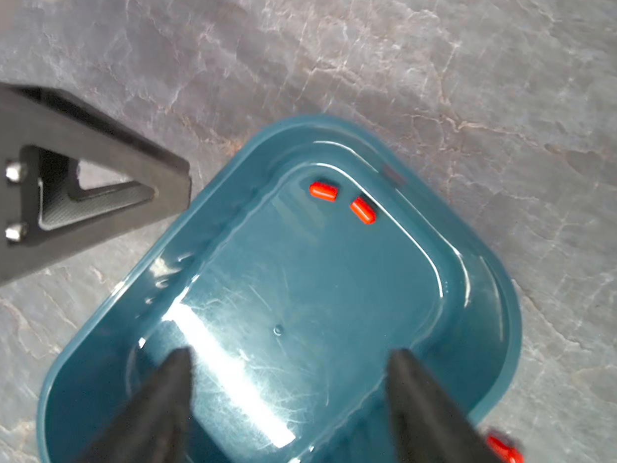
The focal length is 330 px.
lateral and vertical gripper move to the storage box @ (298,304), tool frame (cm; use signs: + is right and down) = 0.7, 8.3
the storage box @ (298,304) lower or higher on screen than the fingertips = higher
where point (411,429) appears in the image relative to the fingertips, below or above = below
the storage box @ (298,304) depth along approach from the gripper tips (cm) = 10.7
